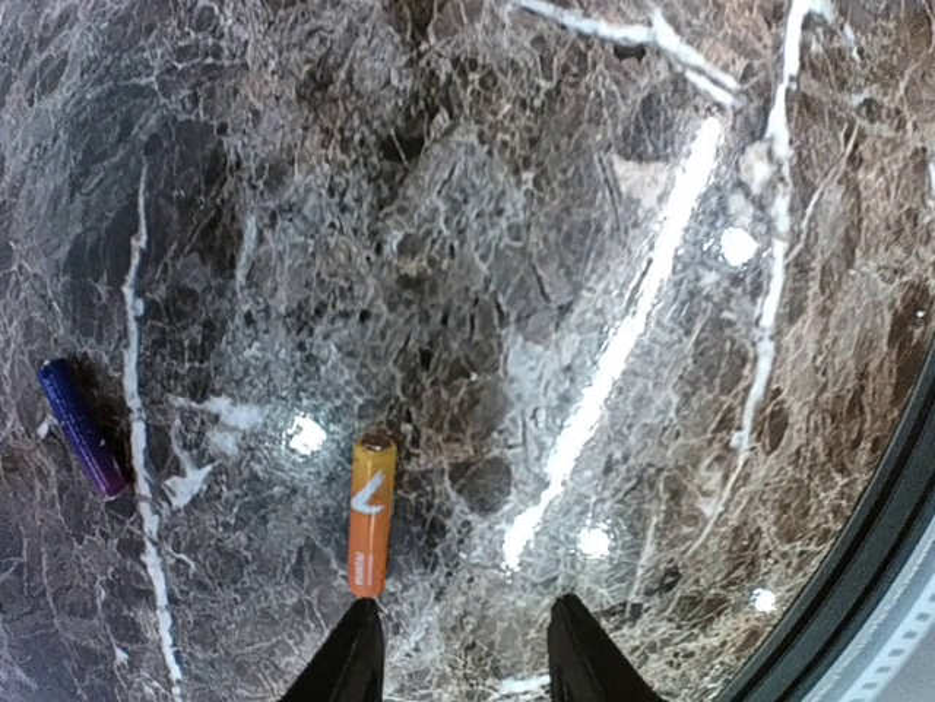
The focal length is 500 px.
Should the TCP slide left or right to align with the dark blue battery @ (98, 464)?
Left.

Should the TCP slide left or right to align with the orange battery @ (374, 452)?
Left.

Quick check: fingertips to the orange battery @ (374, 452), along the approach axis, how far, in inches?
Around 1.2 inches forward.

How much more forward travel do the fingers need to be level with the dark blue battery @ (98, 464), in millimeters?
27 millimeters more.

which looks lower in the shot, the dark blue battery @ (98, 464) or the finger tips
The finger tips are lower in the shot.

